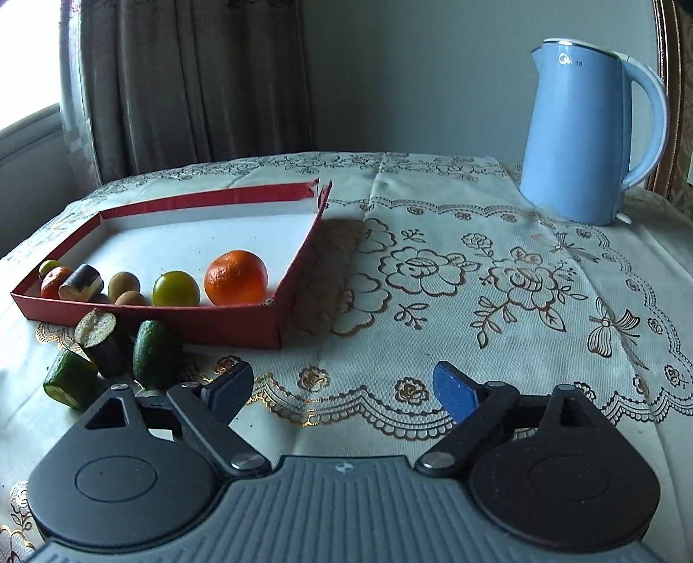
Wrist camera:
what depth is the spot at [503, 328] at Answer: about 0.195 m
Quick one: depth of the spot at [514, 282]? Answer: about 0.230 m
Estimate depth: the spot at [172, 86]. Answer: about 0.708 m
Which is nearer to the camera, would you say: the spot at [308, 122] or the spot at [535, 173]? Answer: the spot at [535, 173]
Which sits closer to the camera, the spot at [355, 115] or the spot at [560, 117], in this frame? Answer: the spot at [560, 117]
